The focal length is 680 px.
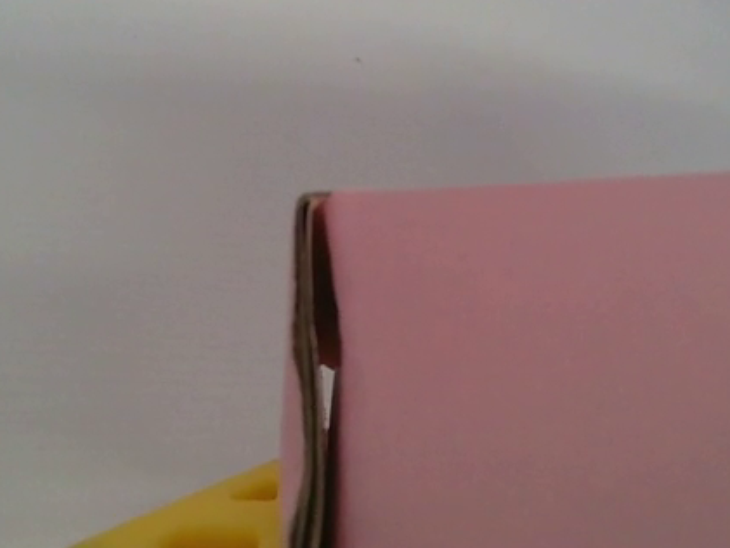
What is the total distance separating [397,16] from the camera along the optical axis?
1.081 ft

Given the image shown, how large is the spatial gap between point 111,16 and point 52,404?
5.80 inches

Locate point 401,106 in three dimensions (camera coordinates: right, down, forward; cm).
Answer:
(1.6, -7.5, 30.4)

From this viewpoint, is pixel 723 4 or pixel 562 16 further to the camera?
pixel 723 4

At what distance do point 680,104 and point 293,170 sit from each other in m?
0.29

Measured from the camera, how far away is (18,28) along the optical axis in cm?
22.6

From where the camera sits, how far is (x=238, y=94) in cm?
26.1

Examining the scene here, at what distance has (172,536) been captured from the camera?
69 millimetres

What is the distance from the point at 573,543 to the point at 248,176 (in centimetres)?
21.4

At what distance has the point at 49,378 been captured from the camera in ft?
0.61

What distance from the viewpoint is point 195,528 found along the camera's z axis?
0.07 meters

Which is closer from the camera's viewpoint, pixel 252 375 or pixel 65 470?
pixel 65 470

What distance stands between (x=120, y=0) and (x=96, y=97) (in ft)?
0.16

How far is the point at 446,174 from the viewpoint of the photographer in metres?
0.30

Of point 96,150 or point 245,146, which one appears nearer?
point 96,150

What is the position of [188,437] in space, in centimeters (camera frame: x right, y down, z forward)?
(-5.2, 4.8, 20.0)

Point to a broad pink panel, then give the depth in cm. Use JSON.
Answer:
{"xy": [599, 413], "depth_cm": 5.3}

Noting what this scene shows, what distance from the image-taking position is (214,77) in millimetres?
259
